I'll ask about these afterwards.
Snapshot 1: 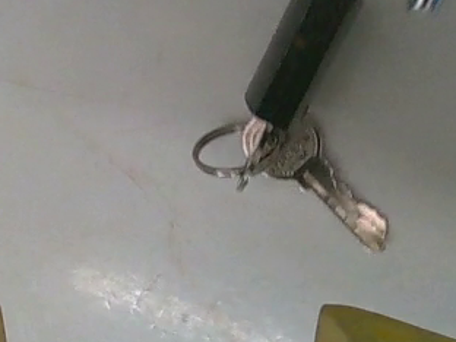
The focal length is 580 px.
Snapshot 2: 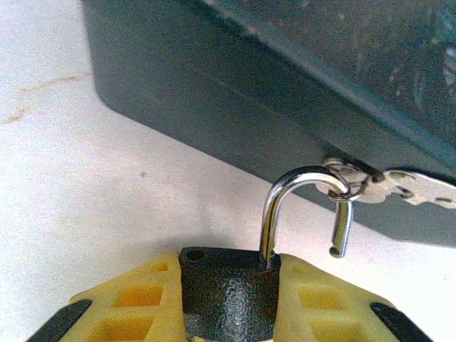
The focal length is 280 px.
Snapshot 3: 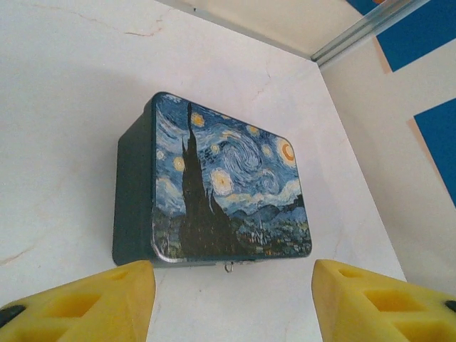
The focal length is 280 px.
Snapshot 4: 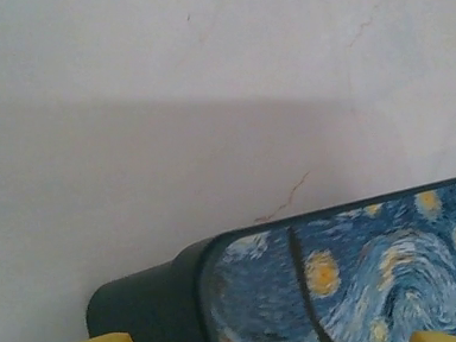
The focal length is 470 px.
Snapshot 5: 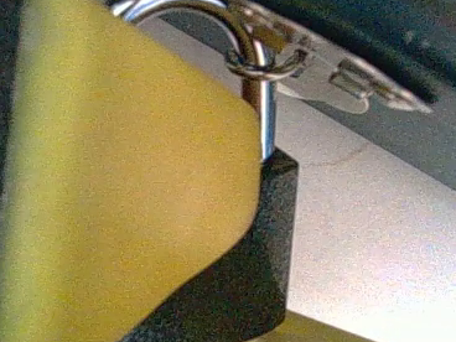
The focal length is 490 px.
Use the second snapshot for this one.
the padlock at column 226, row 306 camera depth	8 cm
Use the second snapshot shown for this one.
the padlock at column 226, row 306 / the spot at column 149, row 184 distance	5 cm
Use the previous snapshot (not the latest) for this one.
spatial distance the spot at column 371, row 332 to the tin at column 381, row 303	1 cm
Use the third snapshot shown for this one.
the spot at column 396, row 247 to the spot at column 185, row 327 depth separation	41 cm
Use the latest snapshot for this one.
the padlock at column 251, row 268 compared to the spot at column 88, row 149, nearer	the spot at column 88, row 149
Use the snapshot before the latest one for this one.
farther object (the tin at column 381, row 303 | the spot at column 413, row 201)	the spot at column 413, row 201
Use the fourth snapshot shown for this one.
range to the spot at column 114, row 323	14 cm
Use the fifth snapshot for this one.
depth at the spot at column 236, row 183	6 cm
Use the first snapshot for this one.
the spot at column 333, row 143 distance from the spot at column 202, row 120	3 cm
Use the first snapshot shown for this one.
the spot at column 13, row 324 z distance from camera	18 cm
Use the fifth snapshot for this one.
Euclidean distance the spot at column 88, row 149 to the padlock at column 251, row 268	4 cm
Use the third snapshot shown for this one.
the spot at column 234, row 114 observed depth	39 cm
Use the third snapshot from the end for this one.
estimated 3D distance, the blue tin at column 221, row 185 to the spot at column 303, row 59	52 cm
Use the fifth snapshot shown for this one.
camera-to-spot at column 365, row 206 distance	13 cm
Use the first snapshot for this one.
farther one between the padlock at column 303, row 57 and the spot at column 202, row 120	the spot at column 202, row 120
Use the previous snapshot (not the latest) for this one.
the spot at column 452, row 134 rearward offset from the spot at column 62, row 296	21 cm
